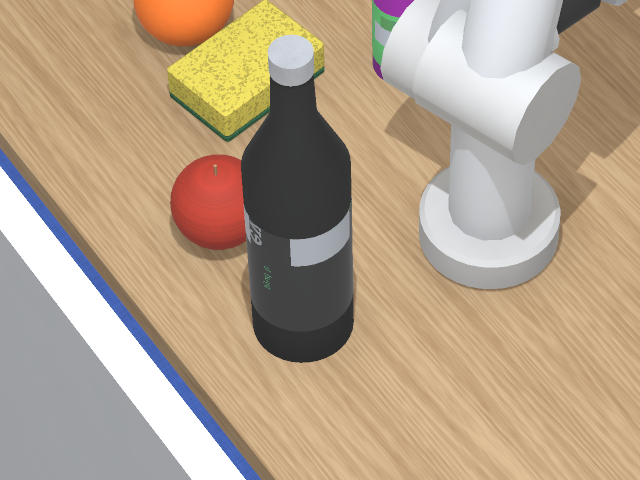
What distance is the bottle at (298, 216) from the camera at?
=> roughly 5.4 ft
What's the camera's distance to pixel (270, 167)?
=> roughly 5.3 ft
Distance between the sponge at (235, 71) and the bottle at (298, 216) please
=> roughly 1.0 ft
